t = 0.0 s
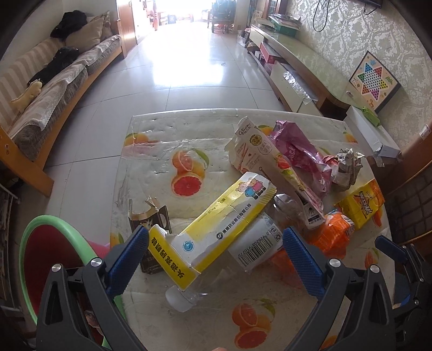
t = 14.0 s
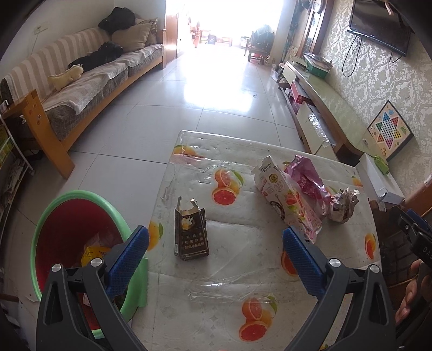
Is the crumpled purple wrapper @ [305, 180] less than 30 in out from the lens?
Yes.
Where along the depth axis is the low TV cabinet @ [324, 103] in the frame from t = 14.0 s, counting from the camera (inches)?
The low TV cabinet @ [324, 103] in the frame from t = 14.0 s is at a depth of 30.7 in.
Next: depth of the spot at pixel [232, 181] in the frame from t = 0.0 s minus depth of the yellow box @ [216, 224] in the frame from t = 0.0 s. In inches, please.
The front-to-back separation from the yellow box @ [216, 224] in the frame from t = 0.0 s back to the spot at pixel [232, 181] in the frame from t = 0.0 s is 3.1 in.
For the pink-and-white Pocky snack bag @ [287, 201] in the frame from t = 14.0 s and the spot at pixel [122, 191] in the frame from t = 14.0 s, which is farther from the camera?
Of the pink-and-white Pocky snack bag @ [287, 201] in the frame from t = 14.0 s and the spot at pixel [122, 191] in the frame from t = 14.0 s, the one farther from the camera is the spot at pixel [122, 191] in the frame from t = 14.0 s.
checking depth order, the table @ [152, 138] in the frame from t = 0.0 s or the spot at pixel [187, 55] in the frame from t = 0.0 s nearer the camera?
Comparing the table @ [152, 138] in the frame from t = 0.0 s and the spot at pixel [187, 55] in the frame from t = 0.0 s, the smaller distance from the camera belongs to the table @ [152, 138] in the frame from t = 0.0 s.
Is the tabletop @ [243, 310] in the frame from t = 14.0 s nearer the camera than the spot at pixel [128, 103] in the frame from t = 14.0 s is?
Yes.
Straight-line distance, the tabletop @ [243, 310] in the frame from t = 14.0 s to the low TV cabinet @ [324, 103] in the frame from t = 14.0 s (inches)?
Straight-line distance, the tabletop @ [243, 310] in the frame from t = 14.0 s to the low TV cabinet @ [324, 103] in the frame from t = 14.0 s: 43.2 in.
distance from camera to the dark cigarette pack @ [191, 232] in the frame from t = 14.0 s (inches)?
Judging by eye, the dark cigarette pack @ [191, 232] in the frame from t = 14.0 s is 8.8 in from the camera.
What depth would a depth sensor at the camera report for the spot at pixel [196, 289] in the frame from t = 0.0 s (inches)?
From where the picture was taken, the spot at pixel [196, 289] in the frame from t = 0.0 s is about 5.5 in away.
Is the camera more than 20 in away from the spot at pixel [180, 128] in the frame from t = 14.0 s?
Yes.
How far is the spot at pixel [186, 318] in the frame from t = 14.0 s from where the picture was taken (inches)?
From the lens, the spot at pixel [186, 318] in the frame from t = 14.0 s is about 6.5 in away.
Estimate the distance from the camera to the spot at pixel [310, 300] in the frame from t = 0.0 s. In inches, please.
From where the picture was taken, the spot at pixel [310, 300] in the frame from t = 0.0 s is about 6.1 in away.
